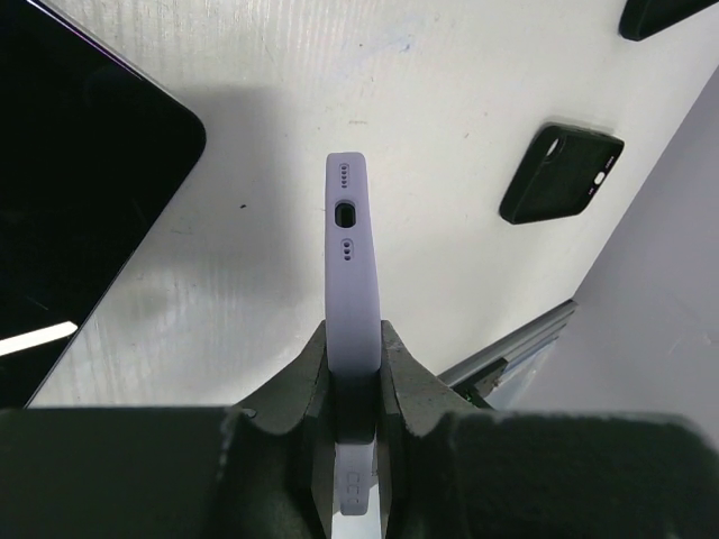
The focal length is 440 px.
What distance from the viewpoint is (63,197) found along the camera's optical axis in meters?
0.126

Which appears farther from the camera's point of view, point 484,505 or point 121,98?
point 121,98

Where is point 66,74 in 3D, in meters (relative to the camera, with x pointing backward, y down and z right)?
(-0.110, -0.051, -0.075)

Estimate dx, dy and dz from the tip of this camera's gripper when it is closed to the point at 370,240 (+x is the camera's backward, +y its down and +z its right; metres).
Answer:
(0.038, -0.026, 0.004)

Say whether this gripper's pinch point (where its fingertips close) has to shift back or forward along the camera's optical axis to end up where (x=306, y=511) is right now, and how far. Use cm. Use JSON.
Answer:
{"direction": "back", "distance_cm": 8.2}

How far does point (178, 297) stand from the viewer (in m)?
0.180

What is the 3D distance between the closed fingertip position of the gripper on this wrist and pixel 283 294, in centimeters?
8.2

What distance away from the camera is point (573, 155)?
13.43 inches

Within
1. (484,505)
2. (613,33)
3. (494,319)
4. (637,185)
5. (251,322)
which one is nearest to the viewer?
(484,505)

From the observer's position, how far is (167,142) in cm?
13.6

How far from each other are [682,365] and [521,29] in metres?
0.592

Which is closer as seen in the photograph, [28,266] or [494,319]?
[28,266]

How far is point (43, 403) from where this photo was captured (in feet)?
0.549

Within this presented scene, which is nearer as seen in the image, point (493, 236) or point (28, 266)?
point (28, 266)

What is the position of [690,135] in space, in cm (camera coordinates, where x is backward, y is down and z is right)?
(-51.9, -16.8, 39.2)

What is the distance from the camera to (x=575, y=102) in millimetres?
309

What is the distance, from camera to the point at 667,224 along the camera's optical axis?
1.865 ft

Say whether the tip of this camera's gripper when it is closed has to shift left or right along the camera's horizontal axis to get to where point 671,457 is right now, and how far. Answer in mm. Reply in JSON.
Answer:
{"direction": "right", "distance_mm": 24}

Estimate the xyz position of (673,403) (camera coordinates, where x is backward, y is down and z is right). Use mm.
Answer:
(-639, 186, 457)

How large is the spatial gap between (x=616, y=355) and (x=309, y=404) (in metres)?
0.732

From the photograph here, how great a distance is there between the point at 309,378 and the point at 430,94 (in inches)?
6.48

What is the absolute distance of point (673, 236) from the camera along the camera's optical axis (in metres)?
0.569

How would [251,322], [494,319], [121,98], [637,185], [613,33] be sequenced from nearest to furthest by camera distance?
[121,98] → [251,322] → [613,33] → [494,319] → [637,185]

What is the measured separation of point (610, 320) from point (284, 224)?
63.5 cm

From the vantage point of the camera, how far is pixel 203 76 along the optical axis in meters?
0.137

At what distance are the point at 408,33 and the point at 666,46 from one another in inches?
11.91

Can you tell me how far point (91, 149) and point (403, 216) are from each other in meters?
0.163
